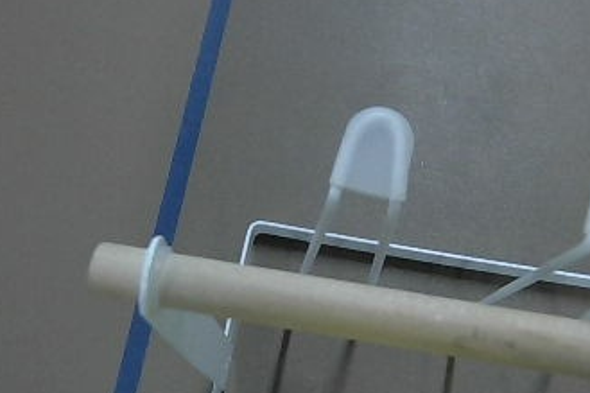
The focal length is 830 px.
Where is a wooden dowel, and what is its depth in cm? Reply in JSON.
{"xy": [264, 296], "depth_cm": 19.5}
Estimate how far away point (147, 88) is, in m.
0.41
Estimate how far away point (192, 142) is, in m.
0.40
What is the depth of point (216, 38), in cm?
41.4
